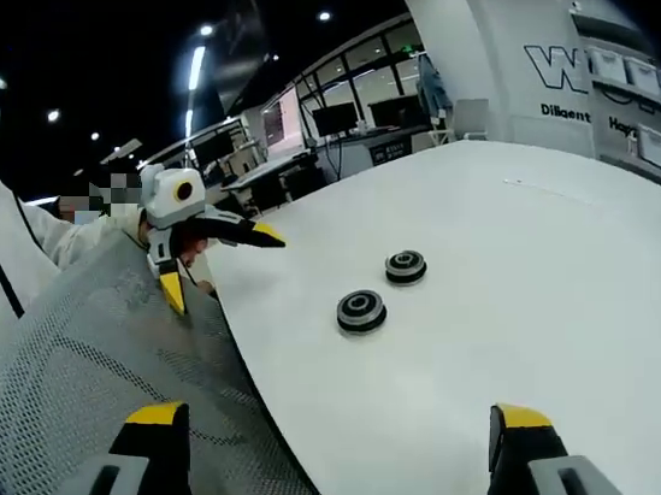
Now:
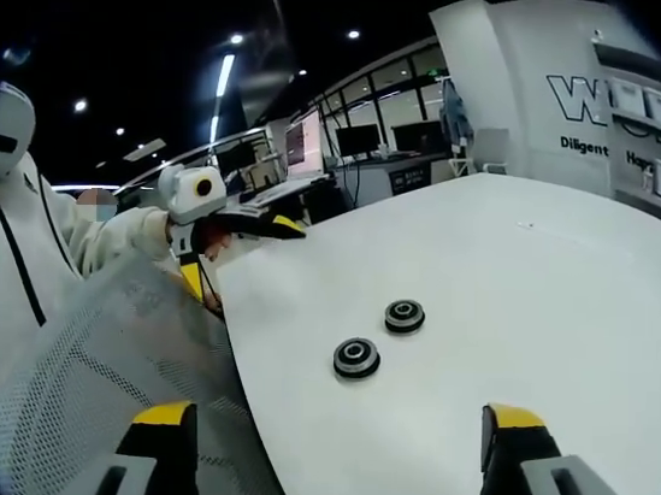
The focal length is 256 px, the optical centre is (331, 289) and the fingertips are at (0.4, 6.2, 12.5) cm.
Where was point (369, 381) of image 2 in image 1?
[375, 334]
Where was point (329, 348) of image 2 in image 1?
[331, 304]
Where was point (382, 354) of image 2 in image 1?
[387, 306]
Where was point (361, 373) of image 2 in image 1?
[366, 326]
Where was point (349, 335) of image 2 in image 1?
[352, 289]
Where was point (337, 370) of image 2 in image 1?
[341, 324]
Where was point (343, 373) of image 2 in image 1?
[348, 327]
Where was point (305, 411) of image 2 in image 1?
[310, 371]
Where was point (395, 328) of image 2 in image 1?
[397, 278]
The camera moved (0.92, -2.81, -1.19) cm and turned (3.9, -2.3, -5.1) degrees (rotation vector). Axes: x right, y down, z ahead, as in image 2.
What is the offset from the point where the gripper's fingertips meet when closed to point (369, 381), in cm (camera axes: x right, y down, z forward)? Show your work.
In image 1: (375, 334)
Lens distortion: too large to triangulate
Depth by eye ~ 22.4 cm
Right of the camera ~ 3.4 cm
Down from the camera ~ 8.5 cm
Offset = (right, down, depth) - fingertips = (3.4, 8.5, 22.4) - (0.4, 6.2, 12.5) = (3.0, 2.3, 9.9) cm
Between the fingers? no
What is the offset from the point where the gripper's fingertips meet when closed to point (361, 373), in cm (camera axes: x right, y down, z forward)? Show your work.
In image 1: (366, 326)
Lens distortion: too large to triangulate
Depth by eye ~ 22.0 cm
Right of the camera ~ 2.6 cm
Down from the camera ~ 7.6 cm
Offset = (right, down, depth) - fingertips = (2.6, 7.6, 22.0) - (0.4, 6.2, 12.5) = (2.2, 1.4, 9.5) cm
Between the fingers? no
